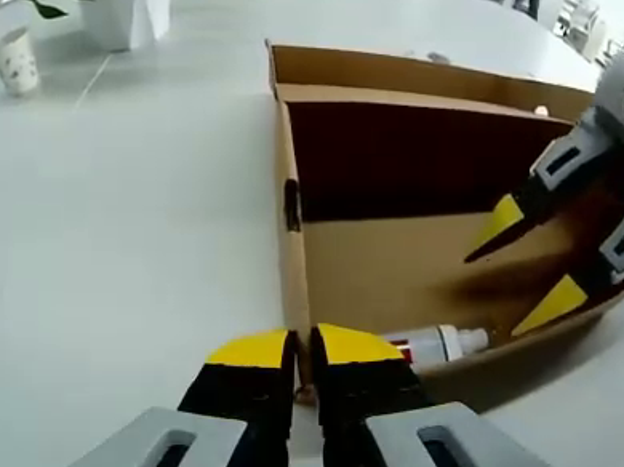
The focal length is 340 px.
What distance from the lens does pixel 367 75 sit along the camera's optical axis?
1.071ft

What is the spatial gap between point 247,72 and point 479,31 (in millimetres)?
566

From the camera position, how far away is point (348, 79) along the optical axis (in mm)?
326

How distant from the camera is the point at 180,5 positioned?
1.646 ft

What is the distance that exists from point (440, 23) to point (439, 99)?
1.246 ft

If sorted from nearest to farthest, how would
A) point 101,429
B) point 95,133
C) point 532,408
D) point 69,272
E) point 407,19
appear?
point 101,429 → point 532,408 → point 69,272 → point 95,133 → point 407,19

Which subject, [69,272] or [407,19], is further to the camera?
[407,19]

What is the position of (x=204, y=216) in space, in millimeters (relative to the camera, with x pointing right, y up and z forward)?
(-81, 11, 244)

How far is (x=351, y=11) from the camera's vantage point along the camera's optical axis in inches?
20.83

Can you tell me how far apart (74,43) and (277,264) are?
535 mm

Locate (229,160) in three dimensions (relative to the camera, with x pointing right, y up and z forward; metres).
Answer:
(-0.071, 0.061, 0.279)

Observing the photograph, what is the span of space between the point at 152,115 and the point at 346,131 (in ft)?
0.727

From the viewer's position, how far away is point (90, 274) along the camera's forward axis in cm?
20.3

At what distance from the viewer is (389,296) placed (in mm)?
212

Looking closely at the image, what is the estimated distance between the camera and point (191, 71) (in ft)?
1.175

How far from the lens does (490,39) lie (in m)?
0.564

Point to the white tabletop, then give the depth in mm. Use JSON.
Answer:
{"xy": [72, 229], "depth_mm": 220}

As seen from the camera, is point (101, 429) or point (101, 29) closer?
point (101, 429)

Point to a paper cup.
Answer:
(18,61)
